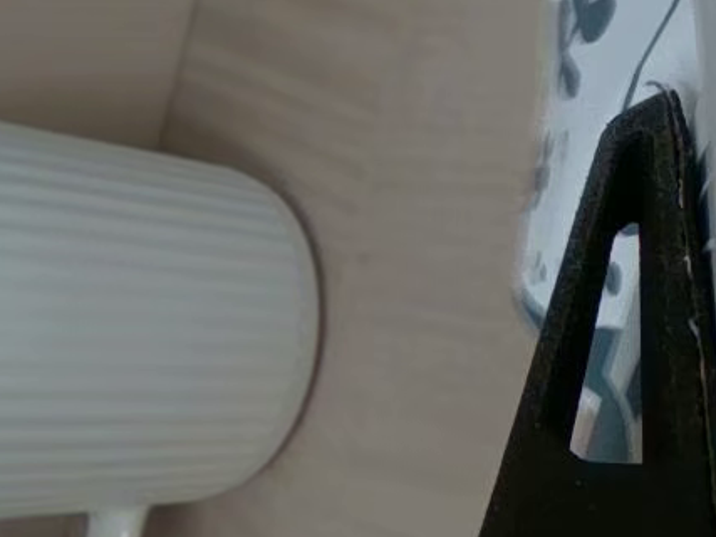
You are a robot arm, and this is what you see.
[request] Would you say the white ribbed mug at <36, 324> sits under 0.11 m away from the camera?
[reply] No
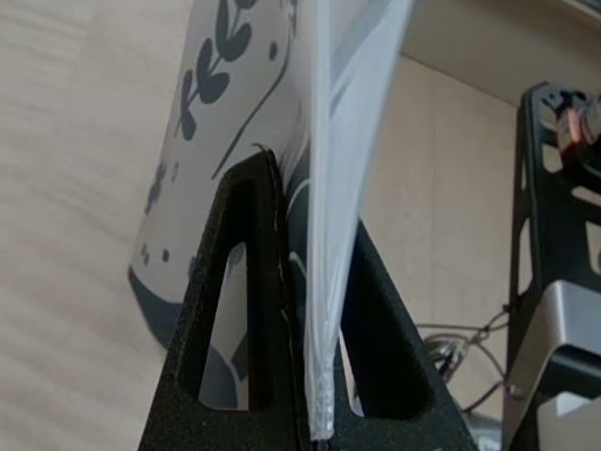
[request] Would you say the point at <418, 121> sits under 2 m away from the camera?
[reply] Yes
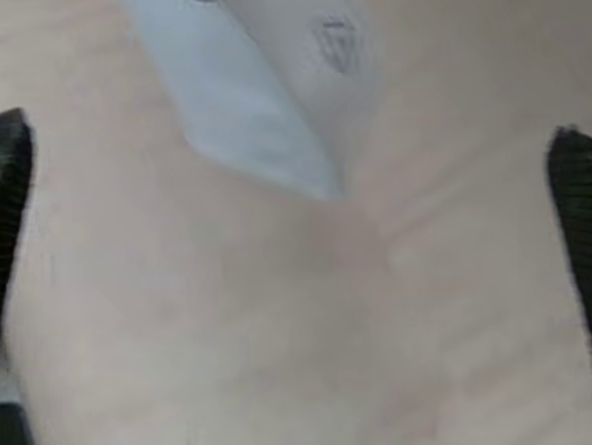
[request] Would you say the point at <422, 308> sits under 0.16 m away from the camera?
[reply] No
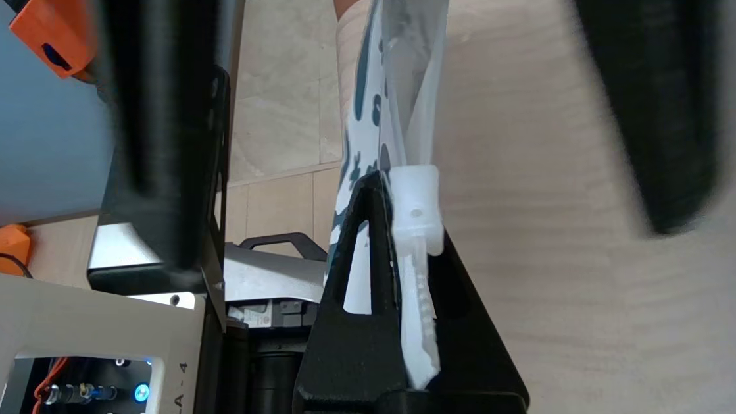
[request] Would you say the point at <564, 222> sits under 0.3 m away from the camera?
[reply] Yes
